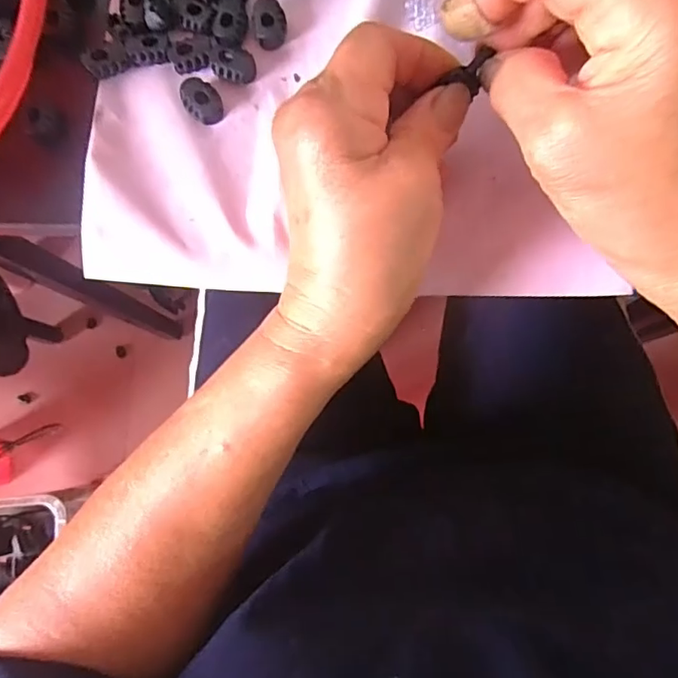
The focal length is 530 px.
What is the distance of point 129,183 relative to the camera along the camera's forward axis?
10.42 inches

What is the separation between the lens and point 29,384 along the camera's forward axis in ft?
3.52

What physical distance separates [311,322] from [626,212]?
11.5 centimetres

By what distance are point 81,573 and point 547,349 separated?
14.09 inches

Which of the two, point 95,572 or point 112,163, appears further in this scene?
point 112,163

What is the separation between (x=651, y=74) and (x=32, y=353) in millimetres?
1105

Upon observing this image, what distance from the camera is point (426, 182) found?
0.614 ft

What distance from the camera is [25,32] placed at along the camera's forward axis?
260 millimetres

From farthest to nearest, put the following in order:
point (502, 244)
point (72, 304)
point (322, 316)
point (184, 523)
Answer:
point (72, 304)
point (502, 244)
point (184, 523)
point (322, 316)

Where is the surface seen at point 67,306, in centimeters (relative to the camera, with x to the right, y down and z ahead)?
(-52.0, -6.1, 104.2)

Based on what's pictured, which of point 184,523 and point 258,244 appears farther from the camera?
point 258,244

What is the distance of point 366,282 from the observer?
7.71 inches

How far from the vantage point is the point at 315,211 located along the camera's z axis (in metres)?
0.19

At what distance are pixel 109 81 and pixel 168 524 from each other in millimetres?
216

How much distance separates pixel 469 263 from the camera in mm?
254

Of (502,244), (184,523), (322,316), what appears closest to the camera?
(322,316)

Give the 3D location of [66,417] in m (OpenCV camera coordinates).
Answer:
(-0.552, 0.160, 1.097)

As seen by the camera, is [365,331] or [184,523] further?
[184,523]

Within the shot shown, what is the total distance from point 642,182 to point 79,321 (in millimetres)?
1080

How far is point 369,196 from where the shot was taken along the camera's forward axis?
0.604 ft

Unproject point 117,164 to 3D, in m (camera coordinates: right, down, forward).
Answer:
(-0.108, -0.085, 0.267)

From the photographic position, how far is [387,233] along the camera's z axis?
0.19 m
